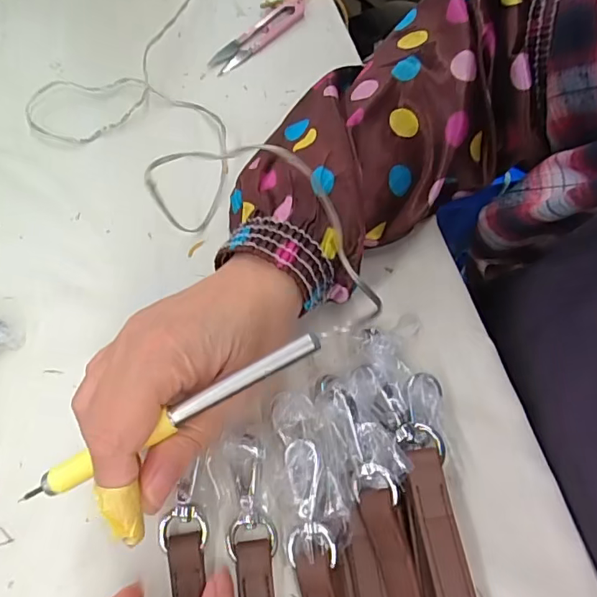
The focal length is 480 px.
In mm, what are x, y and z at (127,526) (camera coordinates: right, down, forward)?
(-64, 84, 179)

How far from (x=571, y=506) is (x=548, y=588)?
1.47 inches

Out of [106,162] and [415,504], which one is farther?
[106,162]

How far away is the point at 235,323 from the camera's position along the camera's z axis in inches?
8.14

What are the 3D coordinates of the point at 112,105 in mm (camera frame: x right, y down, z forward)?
(-145, -150, 356)

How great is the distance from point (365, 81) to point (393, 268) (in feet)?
0.363

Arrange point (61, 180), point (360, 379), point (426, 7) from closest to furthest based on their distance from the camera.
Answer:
point (360, 379), point (426, 7), point (61, 180)

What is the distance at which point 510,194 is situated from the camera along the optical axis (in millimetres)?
293

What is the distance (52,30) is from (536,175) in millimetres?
414

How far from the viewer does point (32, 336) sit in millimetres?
275

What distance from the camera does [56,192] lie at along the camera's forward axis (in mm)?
326

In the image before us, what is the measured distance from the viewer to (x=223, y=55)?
1.269 feet

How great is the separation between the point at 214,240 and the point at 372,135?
11.5 centimetres

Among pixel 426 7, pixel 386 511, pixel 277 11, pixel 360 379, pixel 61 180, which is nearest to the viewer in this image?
pixel 386 511

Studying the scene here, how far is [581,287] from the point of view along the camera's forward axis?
0.803ft

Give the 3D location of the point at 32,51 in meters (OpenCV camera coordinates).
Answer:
(-0.234, -0.217, 0.396)

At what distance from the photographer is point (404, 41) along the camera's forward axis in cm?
28.5

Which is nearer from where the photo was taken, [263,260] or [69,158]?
[263,260]

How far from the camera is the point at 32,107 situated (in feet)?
1.160

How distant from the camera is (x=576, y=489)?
23.7 cm

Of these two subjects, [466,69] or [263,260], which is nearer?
[263,260]

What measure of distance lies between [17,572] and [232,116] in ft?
1.019

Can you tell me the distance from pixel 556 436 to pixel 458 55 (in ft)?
0.670
